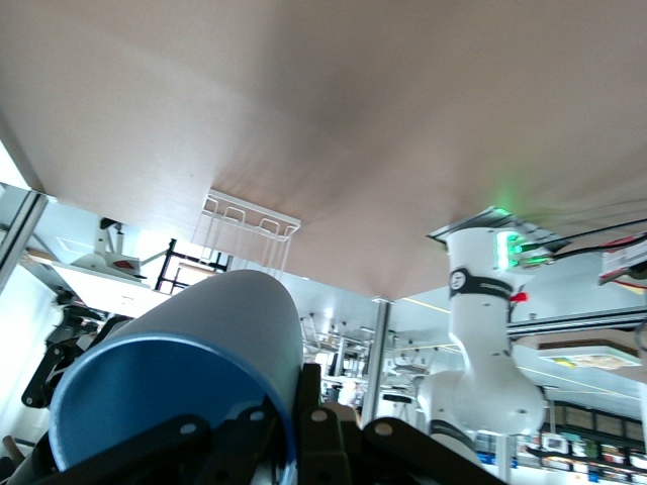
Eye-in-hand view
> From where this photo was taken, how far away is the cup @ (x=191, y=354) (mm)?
Roughly 183 mm.
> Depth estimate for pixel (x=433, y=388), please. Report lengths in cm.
78 cm, roughly.
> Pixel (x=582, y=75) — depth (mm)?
The depth is 448 mm.
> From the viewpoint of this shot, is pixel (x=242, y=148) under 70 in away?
yes
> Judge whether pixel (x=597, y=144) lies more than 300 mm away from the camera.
yes
